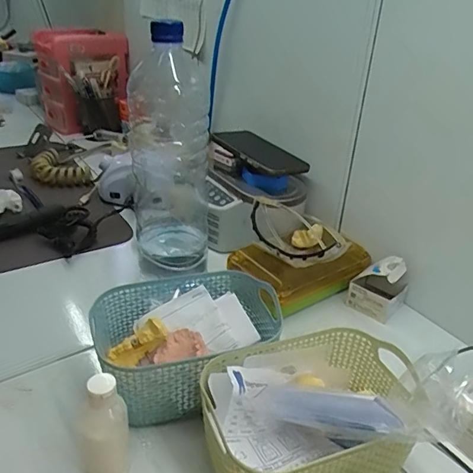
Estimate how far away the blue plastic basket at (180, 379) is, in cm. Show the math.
Opposite edges: (99, 363), (282, 317)
Physical size ≈ 18.6 cm
Size in pixels = √((282 − 99)² + (363 − 317)²) = 189 px
Focal length ≈ 470 px
Distance from the camera = focal length × physical size ÷ size in pixels = 470 × 18.6 ÷ 189 = 46.3 cm
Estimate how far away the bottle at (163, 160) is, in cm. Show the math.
Opposite edges: (169, 20), (169, 269)
Physical size ≈ 28.3 cm
Size in pixels = 269 − 20 = 249 px
Distance from the camera = focal length × physical size ÷ size in pixels = 470 × 28.3 ÷ 249 = 53.4 cm
